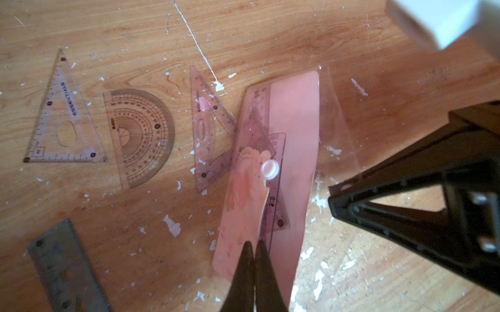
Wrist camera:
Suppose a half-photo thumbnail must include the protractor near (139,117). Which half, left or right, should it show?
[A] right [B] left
[B] left

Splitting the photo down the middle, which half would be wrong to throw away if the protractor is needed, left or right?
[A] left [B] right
[A] left

